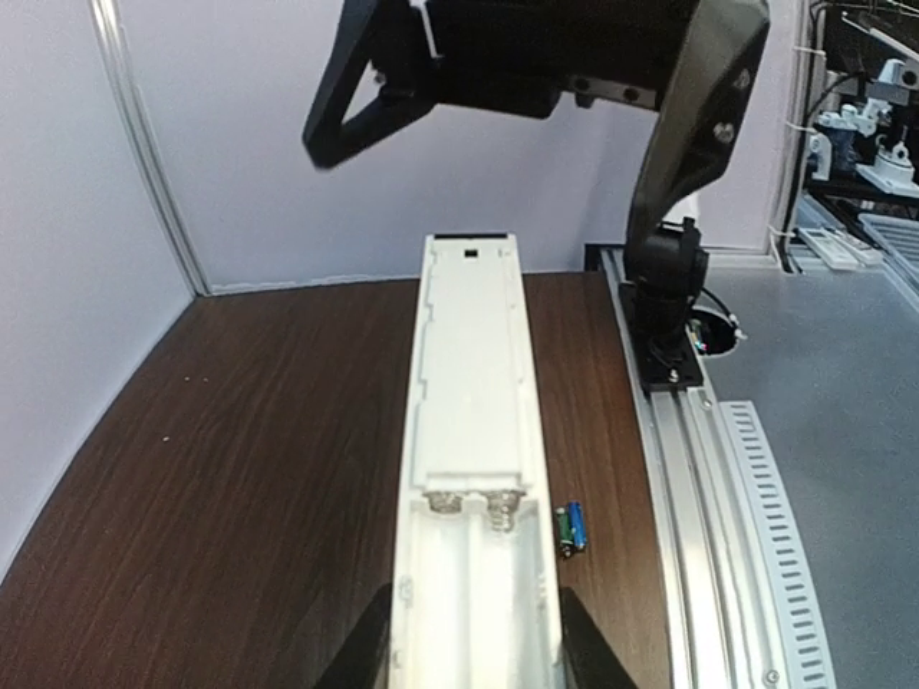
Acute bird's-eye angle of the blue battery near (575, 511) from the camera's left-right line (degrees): 89
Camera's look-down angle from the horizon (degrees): 38
